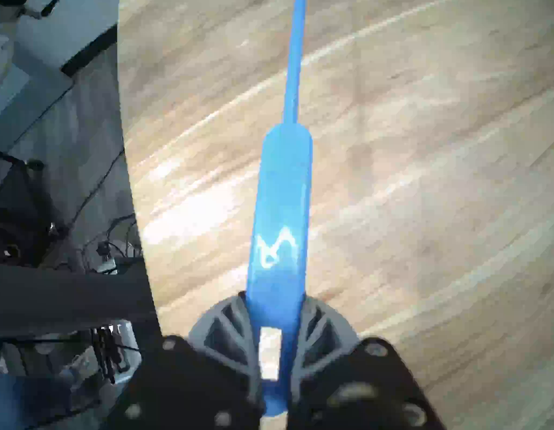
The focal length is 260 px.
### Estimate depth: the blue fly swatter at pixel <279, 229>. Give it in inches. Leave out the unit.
4.5

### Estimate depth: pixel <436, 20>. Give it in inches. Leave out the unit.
10.2

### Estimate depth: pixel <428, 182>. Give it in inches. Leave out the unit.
8.7

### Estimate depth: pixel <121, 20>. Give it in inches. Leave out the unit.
15.3

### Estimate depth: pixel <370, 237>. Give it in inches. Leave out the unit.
8.8

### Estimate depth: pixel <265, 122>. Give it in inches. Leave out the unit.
10.7

